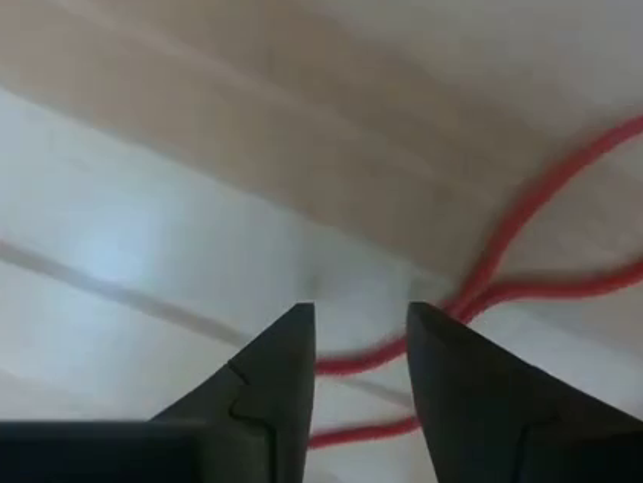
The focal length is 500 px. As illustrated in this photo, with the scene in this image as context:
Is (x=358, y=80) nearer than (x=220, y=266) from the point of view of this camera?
Yes

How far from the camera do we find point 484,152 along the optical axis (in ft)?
0.318

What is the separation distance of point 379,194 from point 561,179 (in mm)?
37

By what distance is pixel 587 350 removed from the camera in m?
0.133

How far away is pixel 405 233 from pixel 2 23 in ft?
0.285

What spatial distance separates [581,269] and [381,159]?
56 mm

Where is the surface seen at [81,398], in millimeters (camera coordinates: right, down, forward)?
(-78, 51, 158)

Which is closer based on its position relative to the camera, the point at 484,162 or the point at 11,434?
the point at 11,434

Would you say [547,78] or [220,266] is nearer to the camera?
[547,78]

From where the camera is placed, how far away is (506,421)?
0.063 meters

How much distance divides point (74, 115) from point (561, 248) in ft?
0.351

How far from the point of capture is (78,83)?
0.299 feet

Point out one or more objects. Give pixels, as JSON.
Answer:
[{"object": "red twisted rubber band", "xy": [588, 248]}]

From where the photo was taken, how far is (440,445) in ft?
0.280

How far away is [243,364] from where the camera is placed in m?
0.074

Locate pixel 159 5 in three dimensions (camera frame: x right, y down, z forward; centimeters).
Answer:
(-2.7, -4.0, 8.2)

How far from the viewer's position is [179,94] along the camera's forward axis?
0.302 ft

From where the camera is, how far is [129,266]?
4.76 inches
